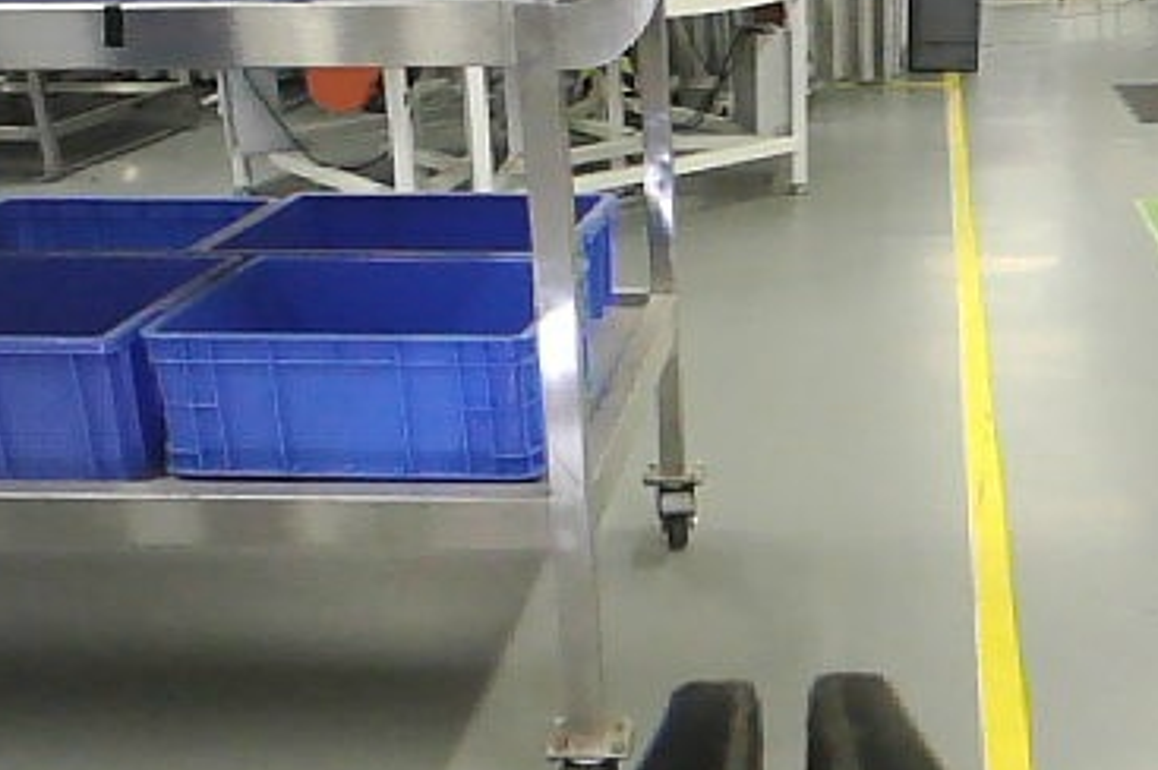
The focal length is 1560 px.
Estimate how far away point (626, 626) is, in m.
2.132
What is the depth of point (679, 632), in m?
2.119
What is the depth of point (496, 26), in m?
1.413
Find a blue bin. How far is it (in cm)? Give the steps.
Position in the image: (307, 367)
Endpoints: (156, 367), (537, 367)
Apparent size = 537 - 156 = 381 px
Real size ~ 40.1 cm
Distance = focal length * real size / apparent size = 1560 * 40.1 / 381 = 164.2 cm
